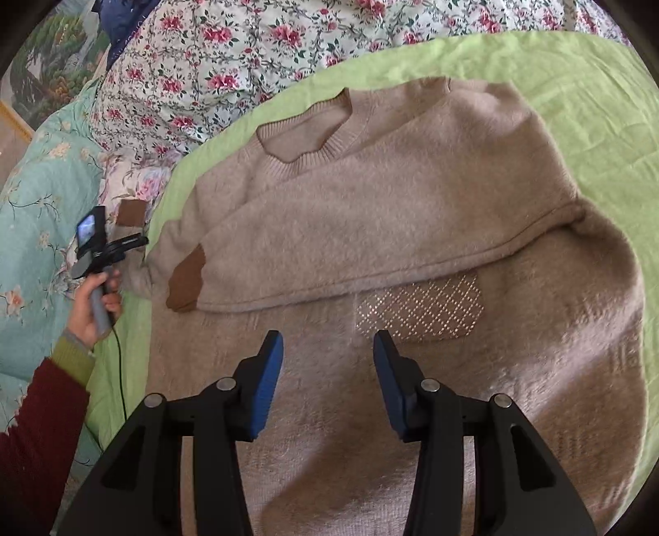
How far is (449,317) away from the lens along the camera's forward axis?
0.14 metres

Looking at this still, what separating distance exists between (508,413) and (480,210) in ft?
0.44

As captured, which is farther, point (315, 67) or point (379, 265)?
point (315, 67)

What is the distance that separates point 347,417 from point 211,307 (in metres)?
0.18

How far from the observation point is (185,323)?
264 millimetres

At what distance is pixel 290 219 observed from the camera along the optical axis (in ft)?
0.77

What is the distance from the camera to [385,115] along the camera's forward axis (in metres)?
0.23

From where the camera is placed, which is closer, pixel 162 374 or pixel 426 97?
pixel 426 97

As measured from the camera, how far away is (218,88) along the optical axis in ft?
1.13

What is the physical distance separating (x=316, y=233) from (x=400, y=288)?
0.284ft

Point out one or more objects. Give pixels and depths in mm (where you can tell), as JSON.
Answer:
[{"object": "teal floral quilt", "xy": [37, 197]}, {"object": "brown cuff", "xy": [187, 279], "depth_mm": 288}, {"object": "green sheet", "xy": [577, 83]}, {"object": "beige fuzzy sweater", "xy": [371, 215], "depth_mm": 194}, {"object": "cable", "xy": [120, 371]}]

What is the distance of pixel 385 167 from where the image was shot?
0.685 feet

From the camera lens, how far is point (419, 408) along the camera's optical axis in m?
0.07

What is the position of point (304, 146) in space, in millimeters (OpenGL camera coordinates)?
(-27, 152, -279)

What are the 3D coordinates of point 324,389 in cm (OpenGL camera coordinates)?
(-0.2, -7.8, -15.9)

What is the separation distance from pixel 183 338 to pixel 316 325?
178 mm

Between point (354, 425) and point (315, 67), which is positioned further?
point (315, 67)

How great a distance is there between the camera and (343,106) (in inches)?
10.10
